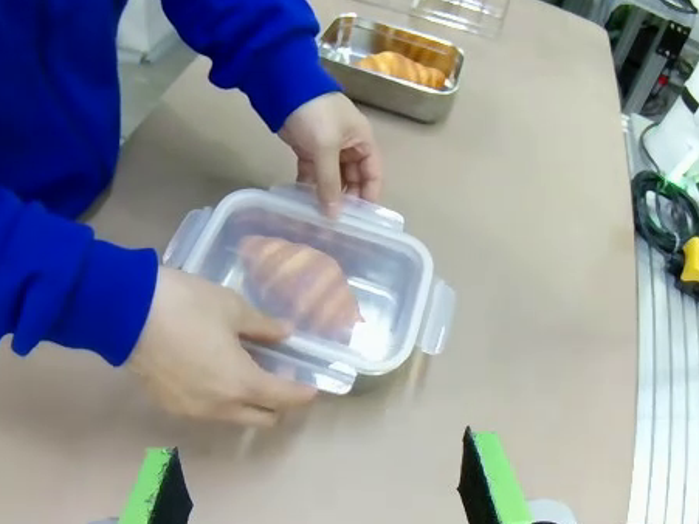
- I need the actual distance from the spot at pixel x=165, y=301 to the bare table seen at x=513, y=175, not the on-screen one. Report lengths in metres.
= 0.470
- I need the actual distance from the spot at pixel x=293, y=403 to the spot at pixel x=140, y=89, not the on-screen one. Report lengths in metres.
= 1.964
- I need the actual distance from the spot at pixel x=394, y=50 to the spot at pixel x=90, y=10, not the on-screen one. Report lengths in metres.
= 0.425
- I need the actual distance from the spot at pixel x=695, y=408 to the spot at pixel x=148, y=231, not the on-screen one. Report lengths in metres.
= 0.729
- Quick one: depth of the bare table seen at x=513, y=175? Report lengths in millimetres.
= 655
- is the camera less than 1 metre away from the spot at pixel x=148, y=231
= Yes
